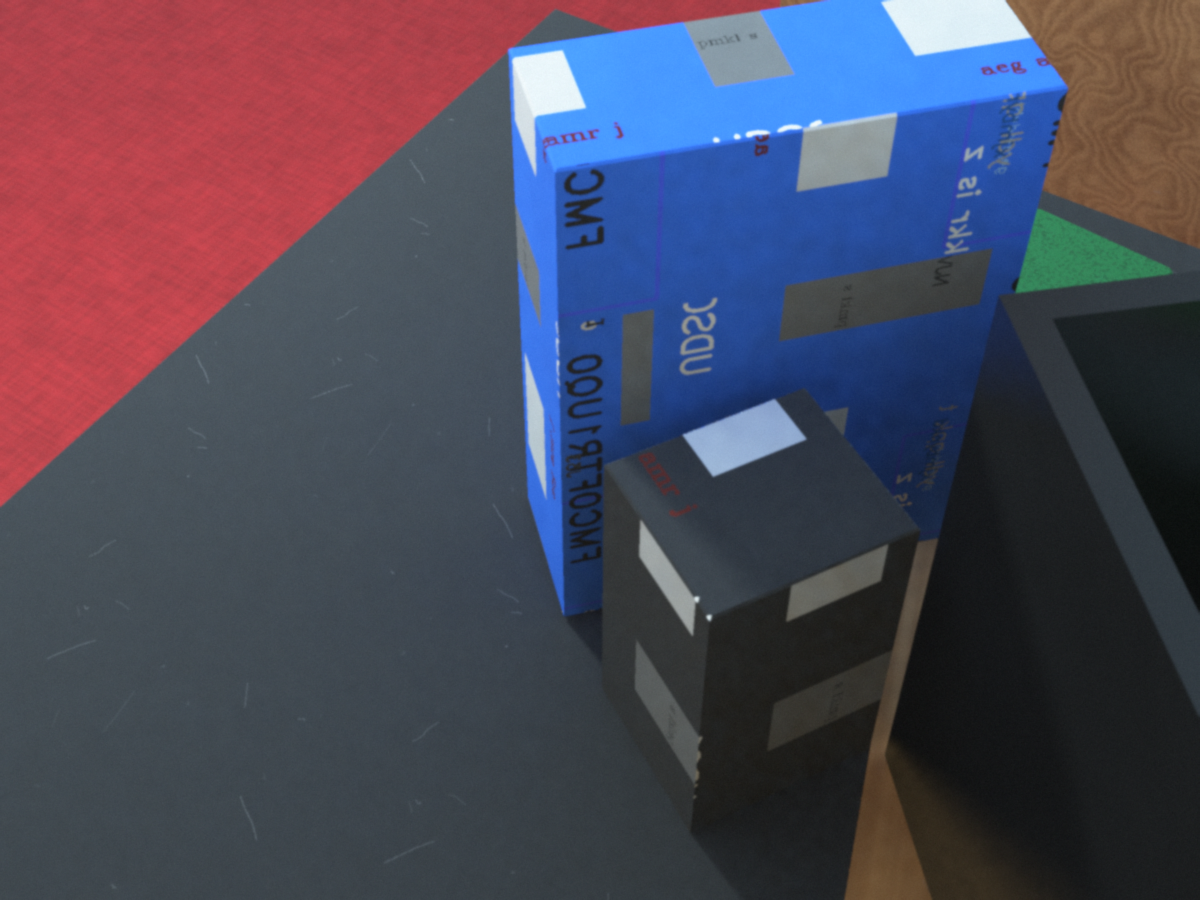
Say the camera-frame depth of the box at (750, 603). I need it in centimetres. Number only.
48.3

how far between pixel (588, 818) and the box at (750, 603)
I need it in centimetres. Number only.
13.1

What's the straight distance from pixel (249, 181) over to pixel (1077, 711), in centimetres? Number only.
147.4

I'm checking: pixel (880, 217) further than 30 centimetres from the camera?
Yes

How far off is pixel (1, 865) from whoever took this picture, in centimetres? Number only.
56.3

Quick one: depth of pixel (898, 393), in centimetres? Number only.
58.1

